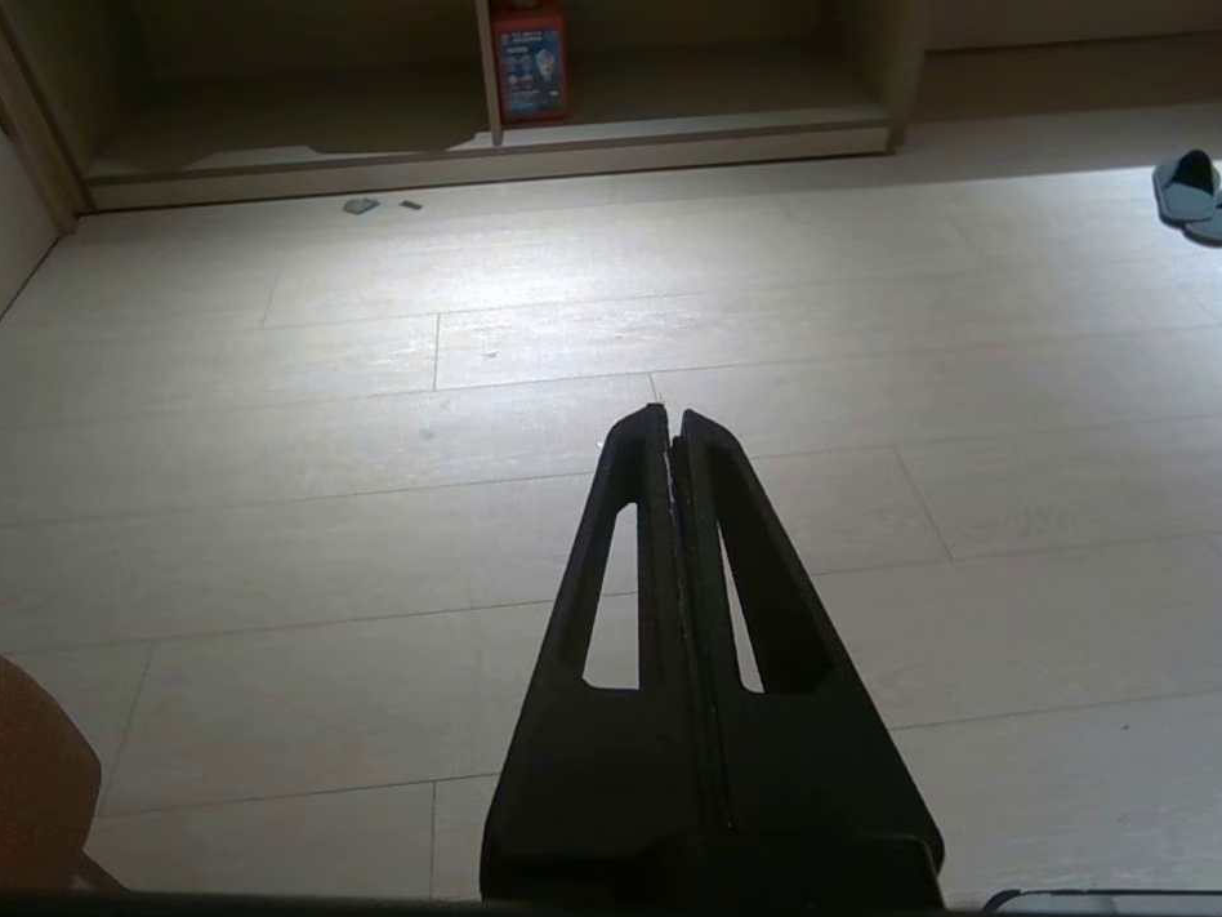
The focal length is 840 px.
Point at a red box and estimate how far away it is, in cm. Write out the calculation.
Pixel: (527, 79)
Endpoints: (492, 62), (564, 58)
Size in the image = √((564 − 492)² + (62 − 58)²) = 72 px
Physical size ≈ 13.9 cm
Distance from the camera = focal length × physical size ÷ size in the image = 840 × 13.9 ÷ 72 = 162.2 cm
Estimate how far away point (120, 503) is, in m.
1.064
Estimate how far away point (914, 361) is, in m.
1.225
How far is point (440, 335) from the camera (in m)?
1.300
